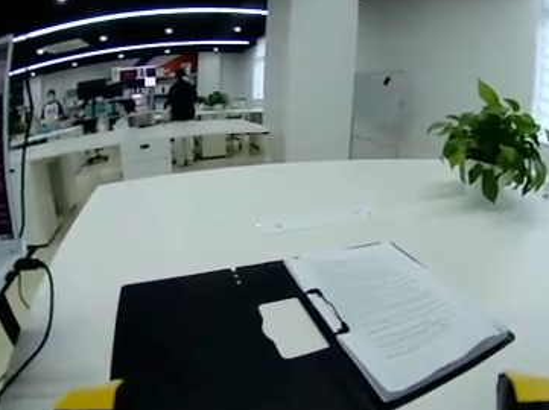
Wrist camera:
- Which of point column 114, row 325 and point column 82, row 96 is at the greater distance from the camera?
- point column 82, row 96
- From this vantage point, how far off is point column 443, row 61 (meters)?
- ~2.64 meters
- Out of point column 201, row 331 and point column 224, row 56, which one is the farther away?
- point column 224, row 56
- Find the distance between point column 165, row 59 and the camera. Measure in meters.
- ~6.32 meters
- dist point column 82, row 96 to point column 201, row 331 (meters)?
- ~5.77 meters
